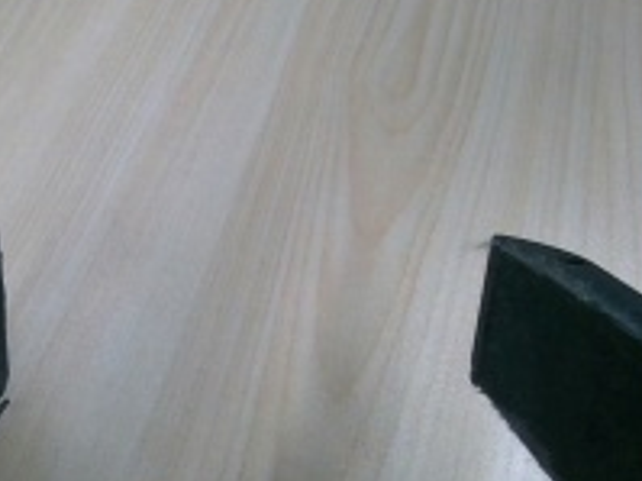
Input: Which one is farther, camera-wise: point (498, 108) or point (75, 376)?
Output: point (498, 108)
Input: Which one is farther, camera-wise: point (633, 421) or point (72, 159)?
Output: point (72, 159)
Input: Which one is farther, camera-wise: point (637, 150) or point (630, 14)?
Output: point (630, 14)
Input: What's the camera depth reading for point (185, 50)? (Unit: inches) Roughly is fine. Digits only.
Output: 9
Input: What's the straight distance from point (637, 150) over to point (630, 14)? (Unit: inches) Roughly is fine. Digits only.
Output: 2
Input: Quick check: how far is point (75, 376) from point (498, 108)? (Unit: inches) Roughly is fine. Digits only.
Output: 6
